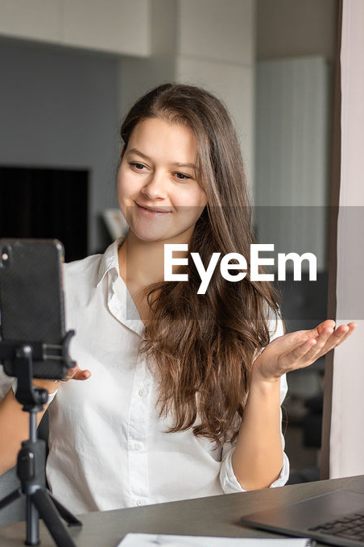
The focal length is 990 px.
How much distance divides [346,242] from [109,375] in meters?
0.52

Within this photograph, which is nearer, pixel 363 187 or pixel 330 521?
pixel 330 521

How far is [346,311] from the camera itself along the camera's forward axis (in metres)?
1.79

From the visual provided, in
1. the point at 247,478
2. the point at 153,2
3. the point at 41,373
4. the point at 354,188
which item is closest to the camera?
the point at 41,373

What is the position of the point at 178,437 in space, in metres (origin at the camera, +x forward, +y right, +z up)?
(1.52, -0.01, -0.25)

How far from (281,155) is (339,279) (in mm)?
4028

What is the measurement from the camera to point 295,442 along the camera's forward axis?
4785 mm

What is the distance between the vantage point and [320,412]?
376 cm

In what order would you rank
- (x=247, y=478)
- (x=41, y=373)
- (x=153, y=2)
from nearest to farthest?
(x=41, y=373)
(x=247, y=478)
(x=153, y=2)

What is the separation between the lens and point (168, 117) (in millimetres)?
1586

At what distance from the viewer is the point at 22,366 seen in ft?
3.50

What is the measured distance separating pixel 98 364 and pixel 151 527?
17.8 inches

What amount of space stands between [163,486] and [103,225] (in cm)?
382

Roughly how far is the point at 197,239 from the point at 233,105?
3798mm

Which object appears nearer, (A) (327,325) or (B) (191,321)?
(A) (327,325)

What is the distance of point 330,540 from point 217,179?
26.9 inches

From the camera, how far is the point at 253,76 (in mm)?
5550

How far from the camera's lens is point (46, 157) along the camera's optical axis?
5.11 metres

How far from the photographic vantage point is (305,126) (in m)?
5.62

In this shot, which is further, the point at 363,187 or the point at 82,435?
the point at 363,187

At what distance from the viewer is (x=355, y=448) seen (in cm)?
181

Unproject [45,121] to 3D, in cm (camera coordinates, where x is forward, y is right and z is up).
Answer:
(509, -70, 78)

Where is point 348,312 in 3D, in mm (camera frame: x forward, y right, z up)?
(1794, 303, -72)
